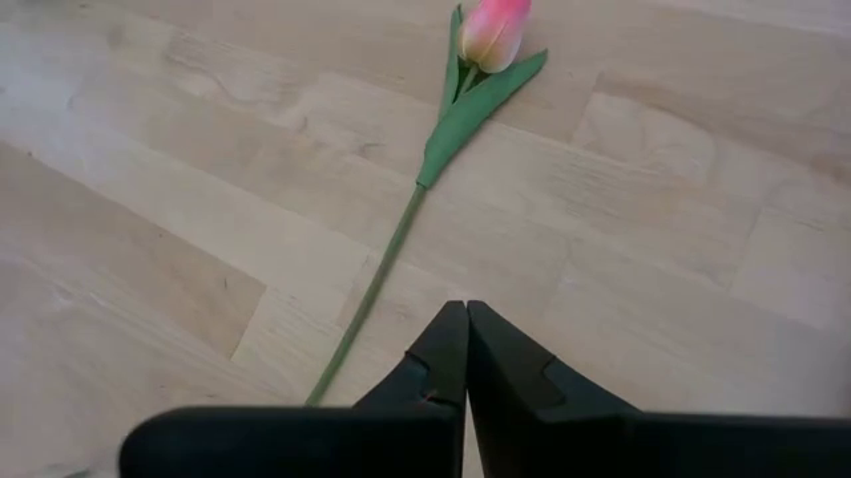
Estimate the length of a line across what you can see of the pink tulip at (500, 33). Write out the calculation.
Physical size ≈ 3.2 cm
Endpoints: (463, 23), (521, 40)
Apparent size = √((521 - 463)² + (40 - 23)²) = 60 px
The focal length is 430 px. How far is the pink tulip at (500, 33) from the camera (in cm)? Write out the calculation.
Distance = focal length · physical size / apparent size = 430 · 3.2 / 60 = 22.9 cm
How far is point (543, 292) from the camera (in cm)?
21.5
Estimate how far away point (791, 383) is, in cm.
18.0
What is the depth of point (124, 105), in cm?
32.6
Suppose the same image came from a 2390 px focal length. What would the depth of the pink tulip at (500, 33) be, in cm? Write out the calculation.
Distance = focal length · physical size / apparent size = 2390 · 3.2 / 60 = 127.5 cm
